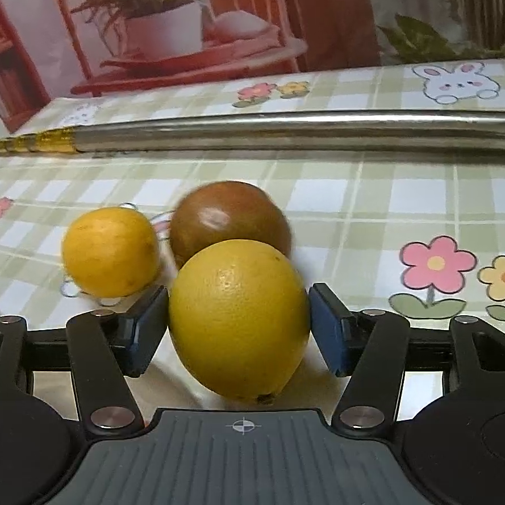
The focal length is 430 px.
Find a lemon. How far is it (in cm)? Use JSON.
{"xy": [237, 297], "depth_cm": 12.5}
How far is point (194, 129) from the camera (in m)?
0.356
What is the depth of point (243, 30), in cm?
64.3
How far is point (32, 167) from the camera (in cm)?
46.2
